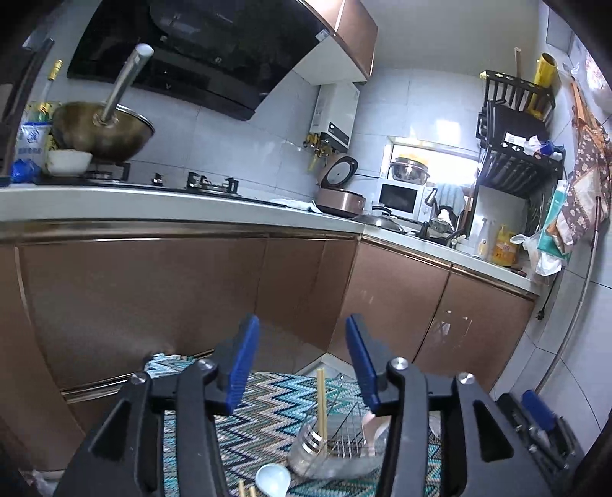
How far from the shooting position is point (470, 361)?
784mm

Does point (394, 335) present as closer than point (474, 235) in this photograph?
Yes

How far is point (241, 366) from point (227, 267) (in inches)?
18.23

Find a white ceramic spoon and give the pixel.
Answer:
[272, 479]

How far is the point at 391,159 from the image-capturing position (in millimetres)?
1548

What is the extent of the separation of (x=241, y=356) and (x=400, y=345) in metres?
1.087

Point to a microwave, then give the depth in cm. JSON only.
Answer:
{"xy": [402, 197], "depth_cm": 143.8}

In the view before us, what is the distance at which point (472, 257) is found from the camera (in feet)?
2.780

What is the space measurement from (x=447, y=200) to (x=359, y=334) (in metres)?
1.315

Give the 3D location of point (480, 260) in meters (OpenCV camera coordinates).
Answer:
(0.742, 0.012, 0.774)

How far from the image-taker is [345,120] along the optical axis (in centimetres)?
142.5

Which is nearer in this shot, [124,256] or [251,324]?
[251,324]

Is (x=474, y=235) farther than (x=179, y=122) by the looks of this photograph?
Yes

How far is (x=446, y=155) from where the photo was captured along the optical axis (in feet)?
4.378

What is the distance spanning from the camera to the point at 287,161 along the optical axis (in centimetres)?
134.1

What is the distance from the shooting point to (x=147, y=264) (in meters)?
0.362

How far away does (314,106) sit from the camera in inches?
52.58

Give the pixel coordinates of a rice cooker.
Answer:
(339, 187)

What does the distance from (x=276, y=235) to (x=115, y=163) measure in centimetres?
50.6

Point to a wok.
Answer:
(103, 130)

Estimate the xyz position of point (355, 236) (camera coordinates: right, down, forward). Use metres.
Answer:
(0.239, -0.096, 1.045)
